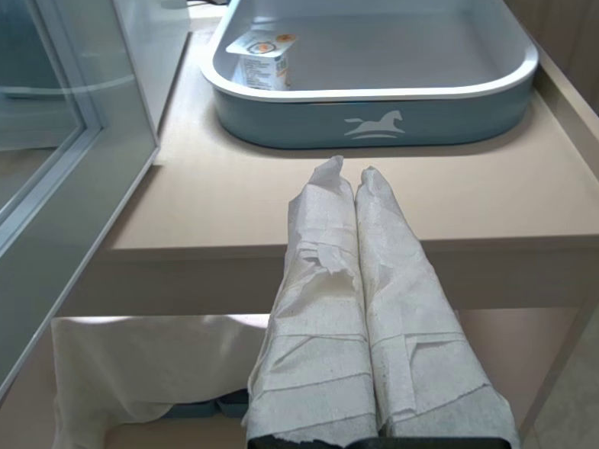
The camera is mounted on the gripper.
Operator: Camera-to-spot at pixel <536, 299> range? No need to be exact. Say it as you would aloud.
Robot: Forty-five centimetres.
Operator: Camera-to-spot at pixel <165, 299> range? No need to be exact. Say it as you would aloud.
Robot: Forty-six centimetres.
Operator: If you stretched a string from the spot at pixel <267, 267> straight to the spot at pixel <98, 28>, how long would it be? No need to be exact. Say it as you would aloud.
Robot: Twenty-three centimetres.
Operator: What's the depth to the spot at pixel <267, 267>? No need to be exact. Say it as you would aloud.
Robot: Forty-two centimetres.
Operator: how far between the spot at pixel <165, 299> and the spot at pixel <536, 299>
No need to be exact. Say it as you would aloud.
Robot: Thirty-four centimetres.
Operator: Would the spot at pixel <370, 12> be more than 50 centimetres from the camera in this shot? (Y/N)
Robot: Y.
